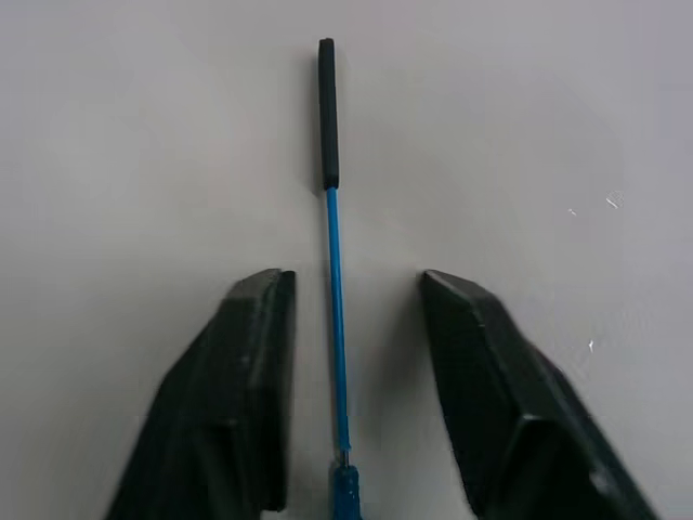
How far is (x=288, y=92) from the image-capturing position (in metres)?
0.108

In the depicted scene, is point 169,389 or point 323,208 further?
point 323,208

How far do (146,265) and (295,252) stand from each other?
0.035 metres

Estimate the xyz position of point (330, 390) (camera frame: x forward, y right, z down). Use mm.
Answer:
(96, -2, 29)

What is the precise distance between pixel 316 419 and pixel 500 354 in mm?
48

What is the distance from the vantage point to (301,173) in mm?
105

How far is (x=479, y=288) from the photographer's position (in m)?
0.080

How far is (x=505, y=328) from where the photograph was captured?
0.225 ft

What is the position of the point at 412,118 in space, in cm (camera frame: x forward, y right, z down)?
(10.8, 1.8, -3.6)

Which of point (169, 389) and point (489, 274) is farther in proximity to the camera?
point (489, 274)

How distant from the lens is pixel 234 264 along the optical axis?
0.101 meters

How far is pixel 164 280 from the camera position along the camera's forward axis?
0.099 m

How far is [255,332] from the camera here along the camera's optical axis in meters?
0.066

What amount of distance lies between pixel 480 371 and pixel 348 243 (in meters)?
0.047

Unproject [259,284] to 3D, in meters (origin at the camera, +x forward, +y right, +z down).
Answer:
(0.078, -0.015, 0.004)

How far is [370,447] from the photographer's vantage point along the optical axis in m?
0.093

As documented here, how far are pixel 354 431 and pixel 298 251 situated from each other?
0.043 metres

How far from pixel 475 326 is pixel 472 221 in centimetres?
4.2

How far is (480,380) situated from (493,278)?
41 millimetres

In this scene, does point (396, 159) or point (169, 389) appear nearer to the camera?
point (169, 389)

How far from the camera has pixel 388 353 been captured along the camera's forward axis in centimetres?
9.8
